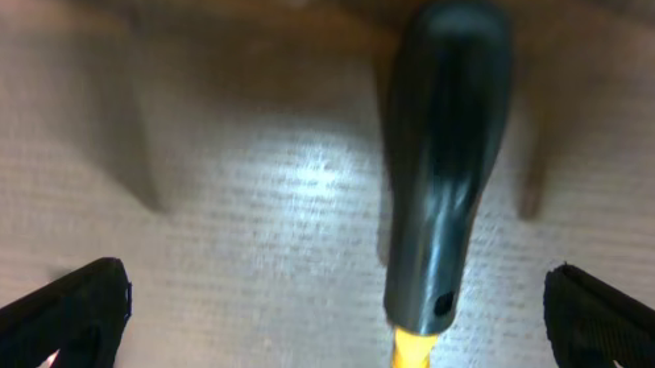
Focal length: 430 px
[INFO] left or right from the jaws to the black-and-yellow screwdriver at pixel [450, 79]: right
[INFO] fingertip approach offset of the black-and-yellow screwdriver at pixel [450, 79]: 0.005 m
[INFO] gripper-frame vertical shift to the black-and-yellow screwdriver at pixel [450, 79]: 0.046 m up
